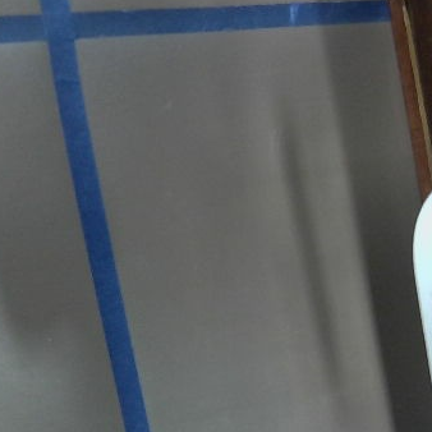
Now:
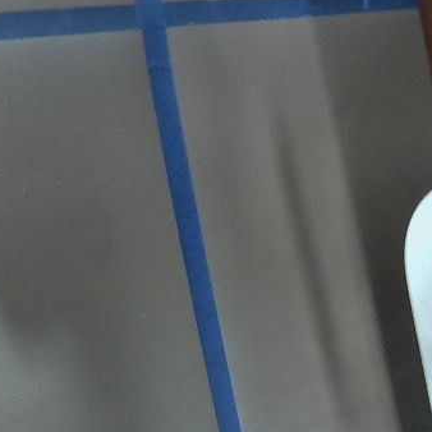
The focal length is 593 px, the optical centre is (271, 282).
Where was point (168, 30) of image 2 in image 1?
[76, 41]
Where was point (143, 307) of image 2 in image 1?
[49, 331]
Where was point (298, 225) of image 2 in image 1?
[219, 246]
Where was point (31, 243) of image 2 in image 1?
out of view
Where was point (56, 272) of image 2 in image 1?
out of view
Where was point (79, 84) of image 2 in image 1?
out of view
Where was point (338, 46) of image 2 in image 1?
[262, 61]
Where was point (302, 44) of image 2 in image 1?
[223, 58]
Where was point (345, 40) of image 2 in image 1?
[270, 54]
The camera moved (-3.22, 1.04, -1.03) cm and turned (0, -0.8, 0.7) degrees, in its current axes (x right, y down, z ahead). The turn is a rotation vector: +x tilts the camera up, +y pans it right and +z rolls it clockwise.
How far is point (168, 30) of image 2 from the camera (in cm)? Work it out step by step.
In image 1: (76, 41)
Lens distortion: small
Without the rotation = (76, 41) rotated by (0, 0.8, -0.7) degrees = (82, 44)
Parallax in x = 82 − 168 = -86 px
Pixels from centre = 82 − 271 = -189 px
Depth = (focal length × move right − pixels from centre × move ahead) ÷ parallax = (593 × (-3.22) − (-189) × (-1.03)) ÷ (-86) = (-1909.46 − 194.67) ÷ (-86) = -2104.13 ÷ (-86) = 24.5 cm
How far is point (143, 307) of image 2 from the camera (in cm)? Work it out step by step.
In image 1: (49, 331)
Lens distortion: small
Without the rotation = (49, 331) rotated by (0, 0.8, -0.7) degrees = (59, 333)
Parallax in x = 59 − 143 = -84 px
Pixels from centre = 59 − 271 = -212 px
Depth = (focal length × move right − pixels from centre × move ahead) ÷ parallax = (593 × (-3.22) − (-212) × (-1.03)) ÷ (-84) = (-1909.46 − 218.36) ÷ (-84) = -2127.82 ÷ (-84) = 25.3 cm
